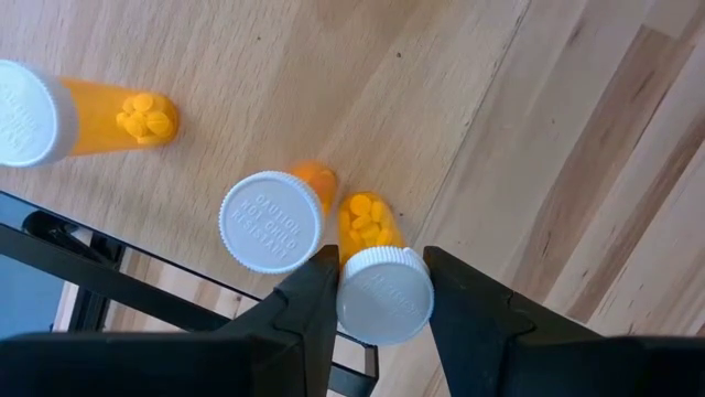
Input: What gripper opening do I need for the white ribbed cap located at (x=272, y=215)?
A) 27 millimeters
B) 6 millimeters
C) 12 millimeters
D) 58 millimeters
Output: A) 27 millimeters
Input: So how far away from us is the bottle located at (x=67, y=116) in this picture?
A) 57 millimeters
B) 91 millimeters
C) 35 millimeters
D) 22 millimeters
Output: B) 91 millimeters
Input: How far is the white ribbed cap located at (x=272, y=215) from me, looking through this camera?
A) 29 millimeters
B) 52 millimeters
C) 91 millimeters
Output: C) 91 millimeters
